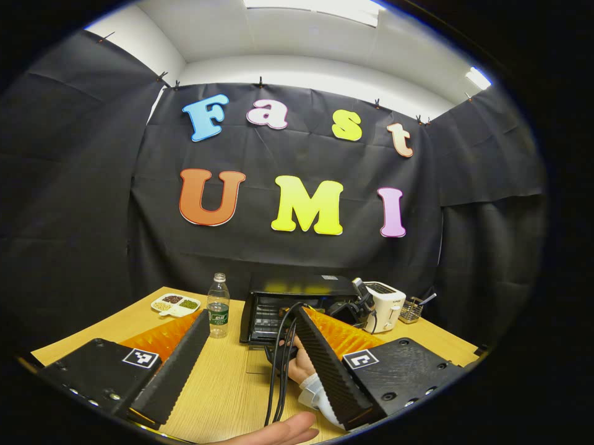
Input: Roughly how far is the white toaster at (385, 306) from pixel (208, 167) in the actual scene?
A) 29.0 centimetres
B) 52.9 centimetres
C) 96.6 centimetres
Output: C
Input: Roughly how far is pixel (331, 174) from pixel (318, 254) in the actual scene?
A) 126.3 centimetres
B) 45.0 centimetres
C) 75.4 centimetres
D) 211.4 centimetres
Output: B
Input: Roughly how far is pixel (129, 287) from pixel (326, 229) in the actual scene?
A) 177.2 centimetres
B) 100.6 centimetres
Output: B
